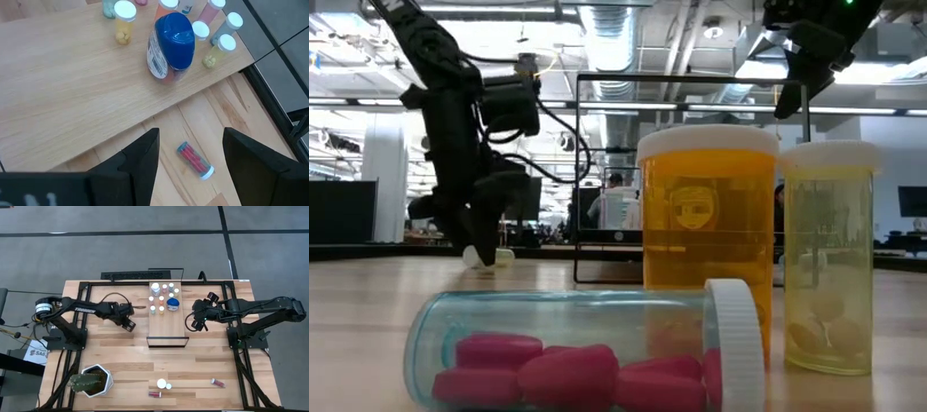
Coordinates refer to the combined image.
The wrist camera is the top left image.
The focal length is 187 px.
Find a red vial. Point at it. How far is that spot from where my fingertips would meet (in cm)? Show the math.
Where the fingertips would meet: pixel (193, 135), depth: about 10.9 cm
Red vial: pixel (195, 160), depth: about 29.5 cm
Ahead = object depth - fingertip depth = 29.5 - 10.9 = 18.6 cm
Right of the fingertips: about 2.2 cm
Down from the fingertips: about 7.2 cm
Total distance = sqrt(ahead^2 + right^2 + down^2) = sqrt(18.6^2 + 2.2^2 + 7.2^2) = 20.1 cm
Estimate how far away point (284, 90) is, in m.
1.614
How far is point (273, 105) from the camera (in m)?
0.382
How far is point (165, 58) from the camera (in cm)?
22.0
